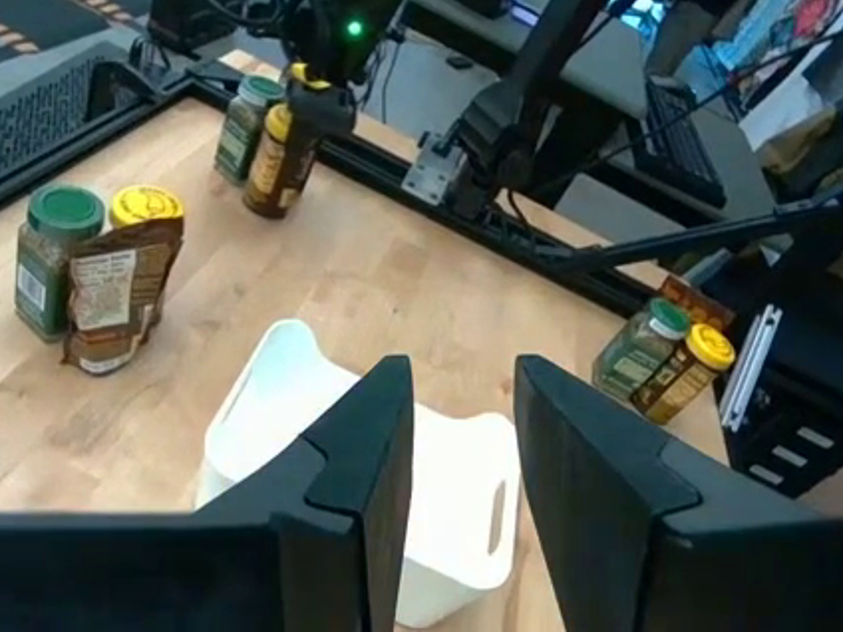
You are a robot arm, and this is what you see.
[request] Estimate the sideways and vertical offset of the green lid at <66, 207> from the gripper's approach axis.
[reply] Left by 22.5 centimeters, down by 4.1 centimeters.
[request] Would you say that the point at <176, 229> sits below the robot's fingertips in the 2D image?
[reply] No.
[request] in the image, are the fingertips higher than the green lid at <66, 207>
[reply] No.
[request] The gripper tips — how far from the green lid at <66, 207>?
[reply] 38.1 centimeters.
